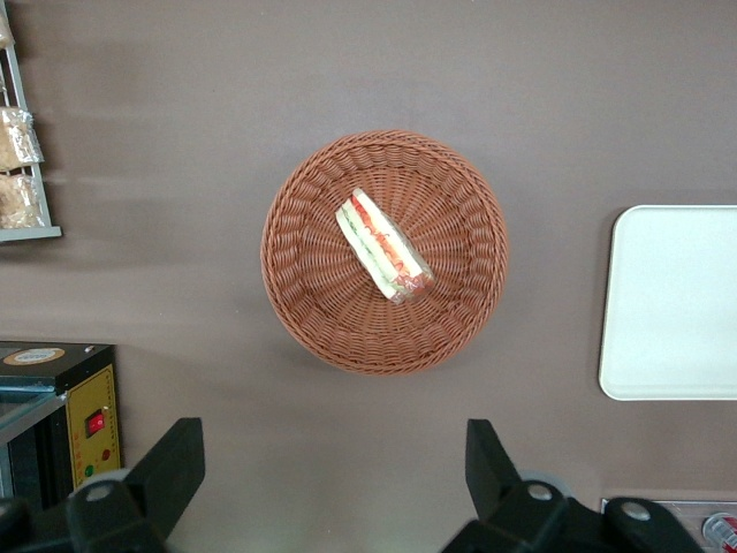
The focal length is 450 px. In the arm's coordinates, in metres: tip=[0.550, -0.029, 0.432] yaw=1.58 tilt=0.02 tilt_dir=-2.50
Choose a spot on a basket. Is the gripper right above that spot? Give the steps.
Basket: pixel (328, 304)
Spot straight below the gripper: (364, 275)
Error right in the picture ~ -0.047 m
Error up in the picture ~ -0.039 m
Picture right, in the arm's axes = (cos(yaw), sin(yaw)) = (cos(1.58), sin(1.58)) = (-0.009, 1.000)
Picture up, in the arm's axes = (-sin(yaw), cos(yaw)) = (-1.000, -0.009)
Move = error right * picture right + error up * picture up = -0.047 * (-0.009, 1.000) + (-0.039) * (-1.000, -0.009) = (0.039, -0.047) m
New position = tip + move = (0.550, -0.029) + (0.039, -0.047) = (0.589, -0.076) m
Length of the move = sqrt(0.039**2 + (-0.047)**2) = 0.061 m
Lined up (within 0.02 m)? 0.061 >= 0.02, so no
